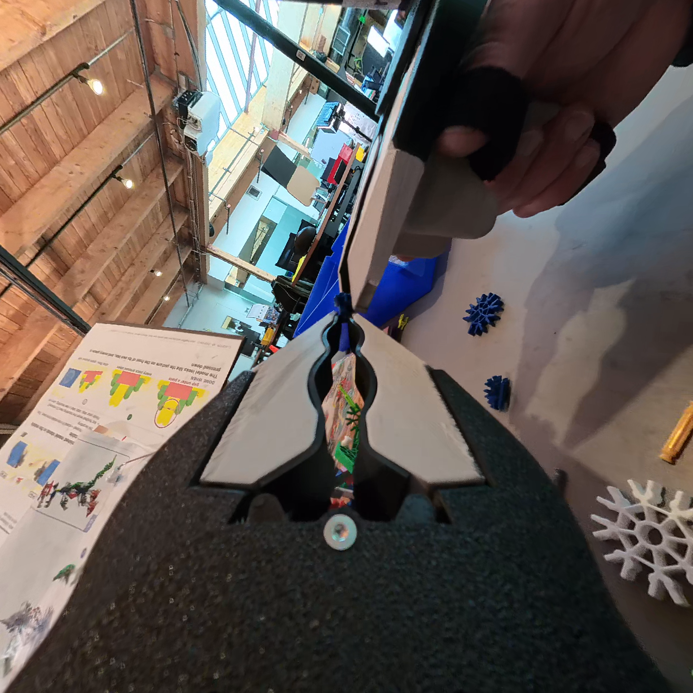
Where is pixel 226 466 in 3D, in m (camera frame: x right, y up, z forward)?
(-0.027, -0.027, 0.067)

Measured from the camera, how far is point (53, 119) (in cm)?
282.1

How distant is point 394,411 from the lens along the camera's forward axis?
8.0 cm

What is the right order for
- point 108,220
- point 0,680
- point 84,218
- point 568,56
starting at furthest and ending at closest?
point 108,220 → point 84,218 → point 0,680 → point 568,56

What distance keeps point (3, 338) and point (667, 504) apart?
5.269m

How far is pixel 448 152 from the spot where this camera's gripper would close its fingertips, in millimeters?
82

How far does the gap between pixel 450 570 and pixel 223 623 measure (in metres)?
0.035

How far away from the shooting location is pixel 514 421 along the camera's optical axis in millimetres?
181

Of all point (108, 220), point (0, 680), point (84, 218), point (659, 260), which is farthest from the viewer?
point (108, 220)

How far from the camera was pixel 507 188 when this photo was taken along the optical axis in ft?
0.490

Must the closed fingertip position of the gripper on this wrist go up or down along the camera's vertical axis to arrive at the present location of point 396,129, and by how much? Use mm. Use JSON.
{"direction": "up", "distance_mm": 64}

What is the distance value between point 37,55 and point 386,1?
4.146 m

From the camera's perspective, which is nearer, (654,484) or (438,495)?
(438,495)

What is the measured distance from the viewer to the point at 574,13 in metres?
0.112

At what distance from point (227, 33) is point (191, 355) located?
6669mm

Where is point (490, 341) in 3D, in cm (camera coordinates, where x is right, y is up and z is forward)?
(11.3, 0.4, 22.8)

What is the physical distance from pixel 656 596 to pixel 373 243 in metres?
0.161

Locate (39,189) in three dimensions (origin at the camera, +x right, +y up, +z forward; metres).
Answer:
(-3.080, 1.579, 2.920)

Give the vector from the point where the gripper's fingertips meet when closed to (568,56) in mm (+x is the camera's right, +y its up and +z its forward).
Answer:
(92, 105, -31)

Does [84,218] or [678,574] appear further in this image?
[84,218]

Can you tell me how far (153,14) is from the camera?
3.252 metres

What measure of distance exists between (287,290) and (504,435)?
4052 millimetres

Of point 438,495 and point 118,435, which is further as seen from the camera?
point 118,435

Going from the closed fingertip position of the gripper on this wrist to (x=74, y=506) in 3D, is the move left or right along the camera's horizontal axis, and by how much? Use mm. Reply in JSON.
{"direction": "left", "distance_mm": 246}

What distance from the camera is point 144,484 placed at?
0.206 feet

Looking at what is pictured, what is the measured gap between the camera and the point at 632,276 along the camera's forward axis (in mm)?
155

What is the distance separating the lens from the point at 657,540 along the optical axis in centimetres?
10.9
